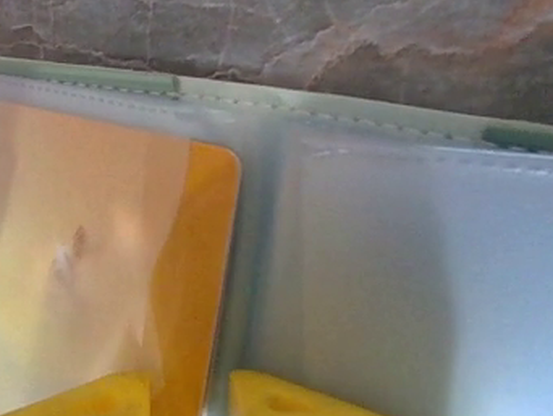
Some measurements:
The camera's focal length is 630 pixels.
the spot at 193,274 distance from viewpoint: 92 mm
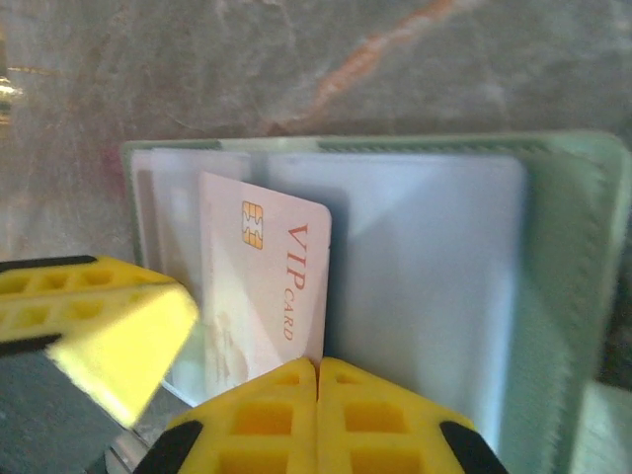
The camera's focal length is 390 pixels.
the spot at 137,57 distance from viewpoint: 154 mm
